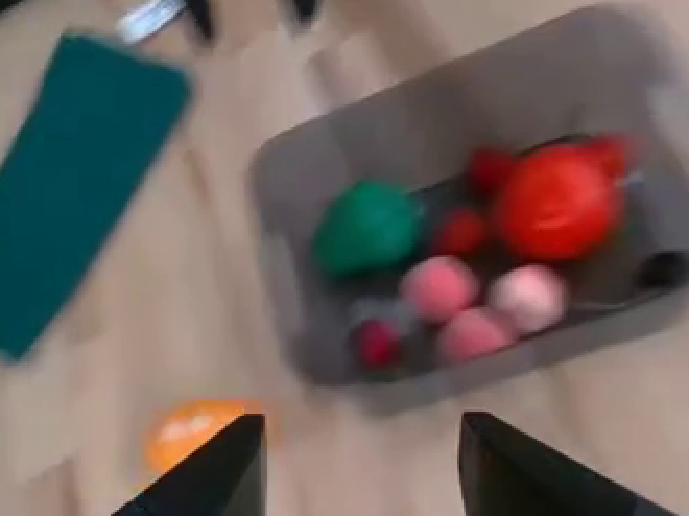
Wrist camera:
<question>is the red ball @ column 556, row 207 thinner than 0.03 metres across</question>
<answer>No</answer>
<question>What distance separates the red ball @ column 556, row 207 from the camera? Tell me briefly.</question>
<answer>The distance between the lens and the red ball @ column 556, row 207 is 0.321 metres.</answer>
